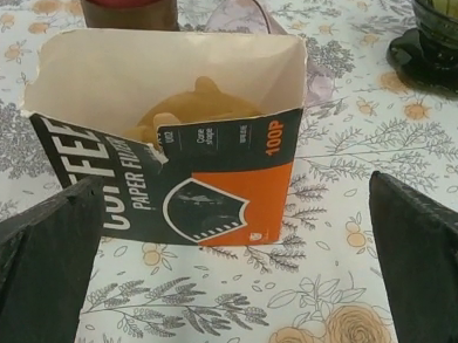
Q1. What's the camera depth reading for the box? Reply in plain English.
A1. Depth: 255 millimetres.

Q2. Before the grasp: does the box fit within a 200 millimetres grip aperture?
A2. yes

